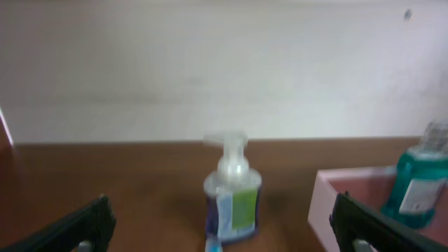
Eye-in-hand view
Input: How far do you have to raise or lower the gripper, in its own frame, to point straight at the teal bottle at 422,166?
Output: down 11.1cm
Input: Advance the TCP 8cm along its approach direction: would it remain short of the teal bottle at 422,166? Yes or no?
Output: yes
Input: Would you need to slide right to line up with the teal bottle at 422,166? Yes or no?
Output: yes
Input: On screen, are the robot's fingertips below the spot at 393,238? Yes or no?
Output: no
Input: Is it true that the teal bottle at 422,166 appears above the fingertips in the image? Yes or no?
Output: yes
